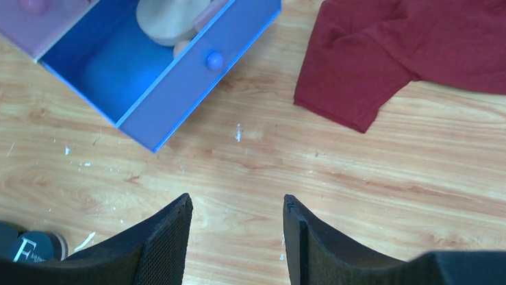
> Find: distance between gripper tips and the blue drawer at pixel (x=102, y=59). (in cm) Digits only.
29.2
> In image terms, is the red cloth at pixel (x=461, y=44) left of the end effector?
No
